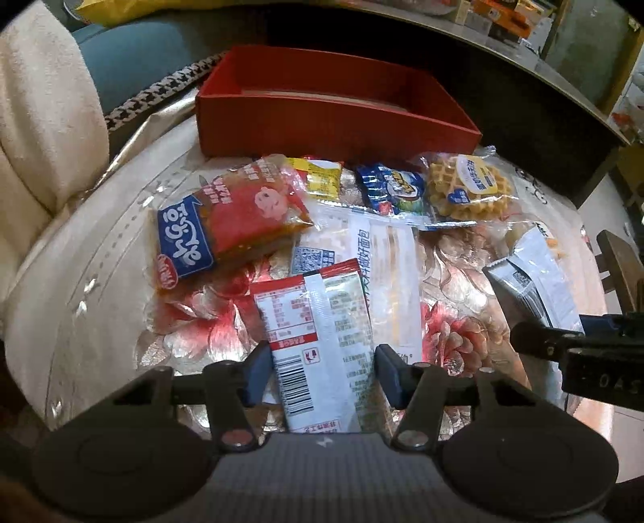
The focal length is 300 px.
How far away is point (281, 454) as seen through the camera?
2.17 inches

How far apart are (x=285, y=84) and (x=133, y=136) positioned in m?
0.223

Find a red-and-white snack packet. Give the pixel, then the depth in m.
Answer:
(317,338), 0.152 m

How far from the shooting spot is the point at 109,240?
20.6 centimetres

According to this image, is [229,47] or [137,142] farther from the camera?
[229,47]

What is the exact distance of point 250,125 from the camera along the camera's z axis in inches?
9.56

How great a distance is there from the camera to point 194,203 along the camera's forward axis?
19.7 centimetres

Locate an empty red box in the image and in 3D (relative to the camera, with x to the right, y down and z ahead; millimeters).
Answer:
(333, 108), at (9, -152, 235)

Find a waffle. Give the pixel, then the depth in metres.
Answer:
[469,188], 0.228 metres

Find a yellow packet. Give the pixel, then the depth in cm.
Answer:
(319, 177), 23.6 cm

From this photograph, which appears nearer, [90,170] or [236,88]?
[90,170]

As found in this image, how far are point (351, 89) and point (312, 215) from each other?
28.5 centimetres

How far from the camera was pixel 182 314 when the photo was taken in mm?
189

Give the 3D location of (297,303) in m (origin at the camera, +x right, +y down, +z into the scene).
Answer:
(-0.014, 0.012, 0.155)

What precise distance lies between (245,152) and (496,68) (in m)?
0.356

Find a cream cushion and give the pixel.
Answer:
(36,133)

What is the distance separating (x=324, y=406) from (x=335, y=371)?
2.0 centimetres

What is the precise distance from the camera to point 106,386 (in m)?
0.156

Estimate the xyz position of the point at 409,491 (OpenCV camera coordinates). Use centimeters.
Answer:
(1.6, 3.9, 4.3)

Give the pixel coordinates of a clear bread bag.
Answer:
(374, 257)

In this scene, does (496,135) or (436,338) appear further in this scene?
(496,135)

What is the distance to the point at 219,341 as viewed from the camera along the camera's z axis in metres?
0.184

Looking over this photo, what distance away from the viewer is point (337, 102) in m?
0.231
